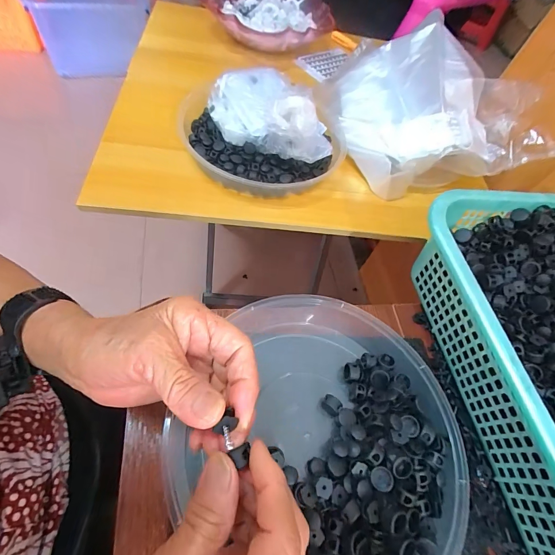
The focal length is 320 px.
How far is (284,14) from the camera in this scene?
2.175ft

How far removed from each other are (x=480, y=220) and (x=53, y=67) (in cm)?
170.3

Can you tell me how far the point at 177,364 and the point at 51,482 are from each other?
0.210 m

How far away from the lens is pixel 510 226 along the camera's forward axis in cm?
38.5

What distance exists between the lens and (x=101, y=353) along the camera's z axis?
0.173 m

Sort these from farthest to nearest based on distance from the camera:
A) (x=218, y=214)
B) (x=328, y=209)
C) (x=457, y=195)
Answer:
(x=328, y=209) → (x=218, y=214) → (x=457, y=195)

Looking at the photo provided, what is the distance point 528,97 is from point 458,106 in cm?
9.0

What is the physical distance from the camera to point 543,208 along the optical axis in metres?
0.392

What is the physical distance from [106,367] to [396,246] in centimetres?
98.5

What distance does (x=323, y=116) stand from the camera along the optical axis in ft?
1.690

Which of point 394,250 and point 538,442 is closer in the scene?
point 538,442

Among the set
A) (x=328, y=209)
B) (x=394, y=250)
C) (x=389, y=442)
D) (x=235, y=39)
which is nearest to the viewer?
(x=389, y=442)

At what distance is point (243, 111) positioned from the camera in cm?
43.2

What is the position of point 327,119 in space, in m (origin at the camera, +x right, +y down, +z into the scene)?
(0.077, -0.249, 0.512)

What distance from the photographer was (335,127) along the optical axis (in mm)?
503

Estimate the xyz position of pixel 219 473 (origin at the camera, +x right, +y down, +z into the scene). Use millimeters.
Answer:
(-31, 100, 162)

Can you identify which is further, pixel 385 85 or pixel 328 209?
pixel 385 85

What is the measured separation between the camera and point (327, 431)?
29.4 cm

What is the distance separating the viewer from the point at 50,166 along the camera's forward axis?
1.548 metres

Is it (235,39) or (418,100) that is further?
(235,39)

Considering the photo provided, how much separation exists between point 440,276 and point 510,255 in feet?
0.290

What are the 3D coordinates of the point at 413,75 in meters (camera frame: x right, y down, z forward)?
(0.211, -0.316, 0.517)

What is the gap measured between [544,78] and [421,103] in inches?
8.29
